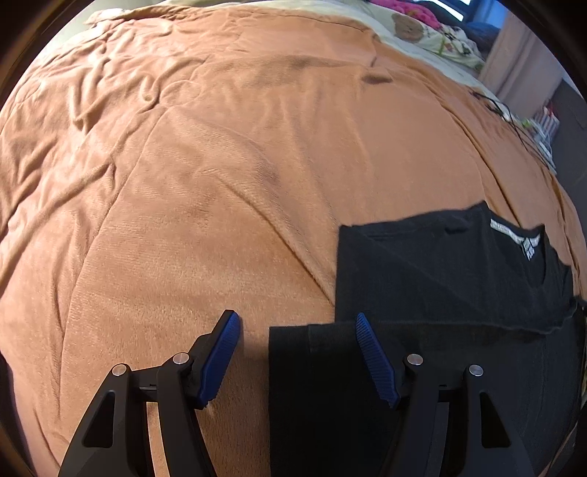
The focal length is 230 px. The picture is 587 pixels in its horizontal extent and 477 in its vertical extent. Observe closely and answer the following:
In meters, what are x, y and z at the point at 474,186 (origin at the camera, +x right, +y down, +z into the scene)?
(0.207, -0.078, 0.189)

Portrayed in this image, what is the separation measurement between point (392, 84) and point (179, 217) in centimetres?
33.2

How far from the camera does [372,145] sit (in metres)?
0.182

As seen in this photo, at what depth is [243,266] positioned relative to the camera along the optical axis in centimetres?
12.3

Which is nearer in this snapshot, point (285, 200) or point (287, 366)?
point (287, 366)

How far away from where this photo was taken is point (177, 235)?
0.125m

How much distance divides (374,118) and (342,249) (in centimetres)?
16.9

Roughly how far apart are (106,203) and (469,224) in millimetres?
308

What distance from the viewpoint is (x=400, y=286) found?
0.125 m

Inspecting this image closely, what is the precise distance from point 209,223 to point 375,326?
110mm

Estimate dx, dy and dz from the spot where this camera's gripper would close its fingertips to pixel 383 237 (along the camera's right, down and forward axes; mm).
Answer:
(58, -45, 7)

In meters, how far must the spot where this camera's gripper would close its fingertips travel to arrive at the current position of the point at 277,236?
0.047

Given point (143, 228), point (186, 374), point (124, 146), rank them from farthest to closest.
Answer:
point (124, 146) → point (143, 228) → point (186, 374)

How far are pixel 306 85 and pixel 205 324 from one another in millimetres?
255

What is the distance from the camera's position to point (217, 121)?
17.1cm

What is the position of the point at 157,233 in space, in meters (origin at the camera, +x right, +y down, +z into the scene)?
(-0.086, -0.013, 0.124)

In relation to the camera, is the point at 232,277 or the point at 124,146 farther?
the point at 124,146

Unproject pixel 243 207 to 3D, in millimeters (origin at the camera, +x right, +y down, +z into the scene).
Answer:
(-32, -30, 138)

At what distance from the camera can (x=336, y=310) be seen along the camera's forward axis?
118 millimetres

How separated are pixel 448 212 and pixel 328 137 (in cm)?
12.4

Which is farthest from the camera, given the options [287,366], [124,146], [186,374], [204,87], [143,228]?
[204,87]

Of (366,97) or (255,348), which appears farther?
(366,97)

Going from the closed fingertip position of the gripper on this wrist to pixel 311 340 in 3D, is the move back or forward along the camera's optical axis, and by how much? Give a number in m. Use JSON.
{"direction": "back", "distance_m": 0.023}

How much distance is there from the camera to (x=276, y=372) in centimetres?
10.1

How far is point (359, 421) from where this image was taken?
9.0 centimetres

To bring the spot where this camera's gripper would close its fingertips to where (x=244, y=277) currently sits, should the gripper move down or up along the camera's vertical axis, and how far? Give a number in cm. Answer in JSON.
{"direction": "up", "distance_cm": 2.2}

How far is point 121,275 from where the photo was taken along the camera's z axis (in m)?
0.109
